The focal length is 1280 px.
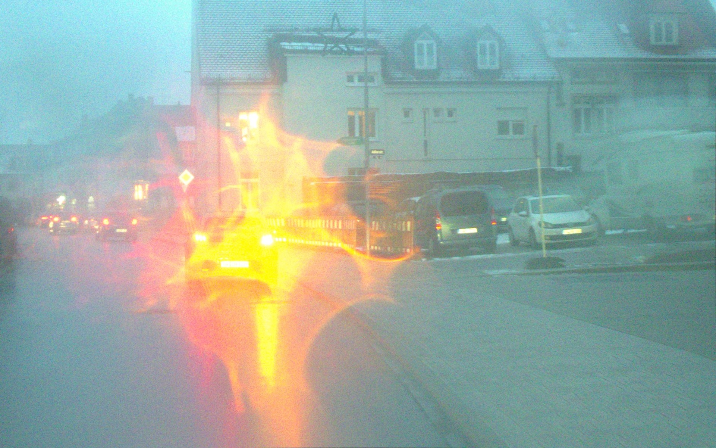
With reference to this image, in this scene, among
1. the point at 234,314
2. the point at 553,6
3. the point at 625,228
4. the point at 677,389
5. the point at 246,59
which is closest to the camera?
the point at 677,389

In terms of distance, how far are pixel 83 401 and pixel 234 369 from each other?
1316cm

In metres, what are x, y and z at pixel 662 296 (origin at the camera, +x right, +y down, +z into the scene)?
(4.46, 1.11, 18.53)

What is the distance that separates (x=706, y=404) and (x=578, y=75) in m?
51.5

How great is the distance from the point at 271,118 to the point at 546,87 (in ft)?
40.9

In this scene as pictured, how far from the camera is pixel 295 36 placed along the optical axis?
5777 centimetres

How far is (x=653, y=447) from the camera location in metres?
7.76

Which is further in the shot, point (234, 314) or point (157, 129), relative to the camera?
point (157, 129)

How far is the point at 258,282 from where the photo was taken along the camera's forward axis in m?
23.3

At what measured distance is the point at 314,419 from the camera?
9300mm

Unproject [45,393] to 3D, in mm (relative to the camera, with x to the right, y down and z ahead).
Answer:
(-2493, 1387, 10276)

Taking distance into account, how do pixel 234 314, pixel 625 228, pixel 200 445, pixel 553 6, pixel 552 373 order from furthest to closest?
pixel 553 6
pixel 625 228
pixel 234 314
pixel 552 373
pixel 200 445

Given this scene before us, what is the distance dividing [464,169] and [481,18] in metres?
7.71

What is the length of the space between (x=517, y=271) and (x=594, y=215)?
30.9 feet

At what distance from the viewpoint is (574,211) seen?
3387 centimetres

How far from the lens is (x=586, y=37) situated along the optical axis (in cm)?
6011

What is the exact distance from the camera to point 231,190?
65230 millimetres

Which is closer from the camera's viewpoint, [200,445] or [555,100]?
[200,445]

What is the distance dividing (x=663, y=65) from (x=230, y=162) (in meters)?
21.9

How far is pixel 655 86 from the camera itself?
60.3 metres

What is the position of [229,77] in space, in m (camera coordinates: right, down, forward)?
(-5.45, -6.09, 55.32)

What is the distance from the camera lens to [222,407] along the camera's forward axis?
9.75 meters

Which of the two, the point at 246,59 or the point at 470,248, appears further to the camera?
the point at 246,59
